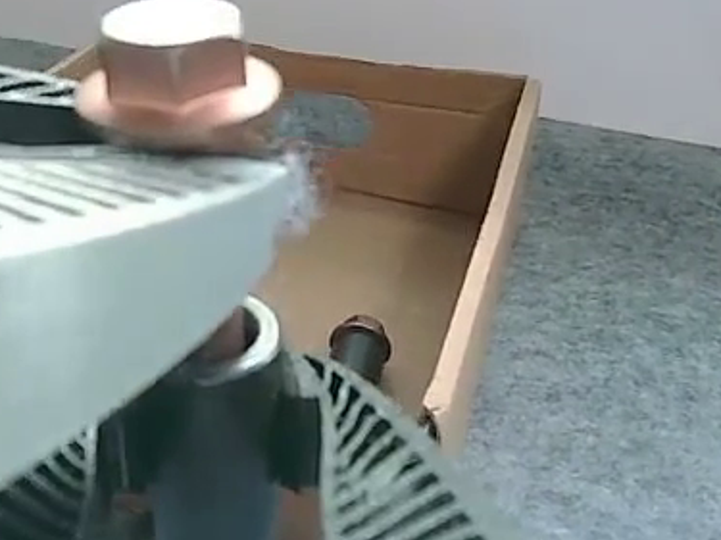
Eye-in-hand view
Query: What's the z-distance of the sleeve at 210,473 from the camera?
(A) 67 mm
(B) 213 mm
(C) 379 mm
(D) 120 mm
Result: (D) 120 mm
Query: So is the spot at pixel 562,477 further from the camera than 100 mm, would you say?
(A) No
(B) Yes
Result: (B) Yes
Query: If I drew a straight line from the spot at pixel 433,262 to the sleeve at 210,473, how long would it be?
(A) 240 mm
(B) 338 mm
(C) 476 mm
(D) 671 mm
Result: (A) 240 mm
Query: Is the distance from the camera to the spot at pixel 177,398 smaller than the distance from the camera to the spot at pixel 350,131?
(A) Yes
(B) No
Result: (A) Yes
